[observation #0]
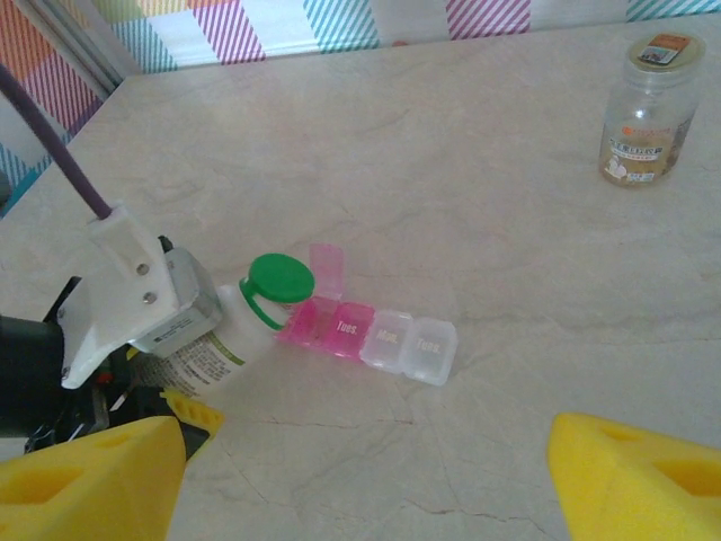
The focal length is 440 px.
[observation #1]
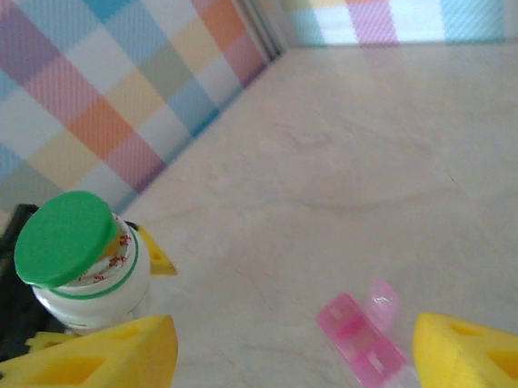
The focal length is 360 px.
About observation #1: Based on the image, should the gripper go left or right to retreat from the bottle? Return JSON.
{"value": "right"}
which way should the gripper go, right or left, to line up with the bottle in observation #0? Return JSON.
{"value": "right"}
